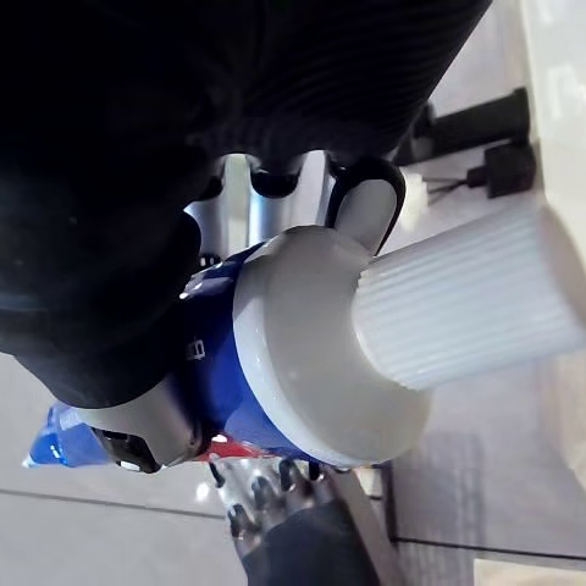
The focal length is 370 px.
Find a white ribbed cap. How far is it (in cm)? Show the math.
Position in the image: (491, 293)
Opposite edges: (447, 233), (493, 369)
Span in the image = sqrt((493 - 447)^2 + (369 - 233)^2) = 144 px
Physical span: about 2.6 cm
Distance from the camera = focal length * physical span / span in the image = 370 * 2.6 / 144 = 6.7 cm
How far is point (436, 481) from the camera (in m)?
0.593
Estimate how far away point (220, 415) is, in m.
0.088
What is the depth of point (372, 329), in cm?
7.3
